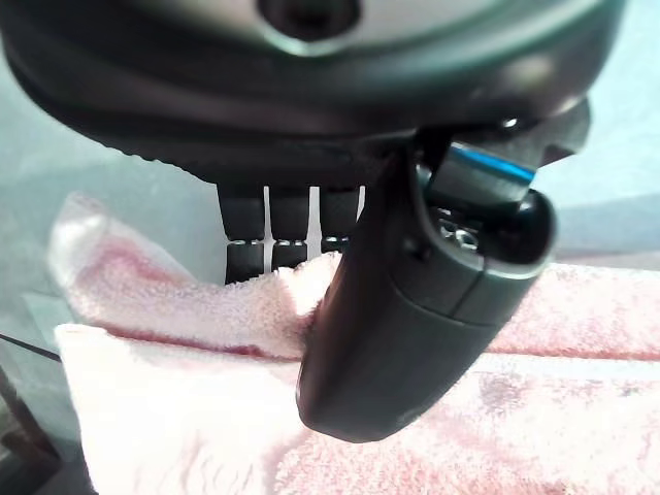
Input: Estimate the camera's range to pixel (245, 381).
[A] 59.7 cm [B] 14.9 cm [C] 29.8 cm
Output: [B]
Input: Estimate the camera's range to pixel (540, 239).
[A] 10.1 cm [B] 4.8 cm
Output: [B]
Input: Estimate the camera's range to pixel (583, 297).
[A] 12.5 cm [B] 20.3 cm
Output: [A]
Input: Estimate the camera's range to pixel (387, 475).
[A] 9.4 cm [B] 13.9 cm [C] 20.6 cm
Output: [B]
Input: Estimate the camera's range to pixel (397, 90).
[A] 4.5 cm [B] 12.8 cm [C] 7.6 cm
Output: [A]
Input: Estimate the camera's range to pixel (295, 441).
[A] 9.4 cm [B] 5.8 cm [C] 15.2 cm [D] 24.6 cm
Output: [C]
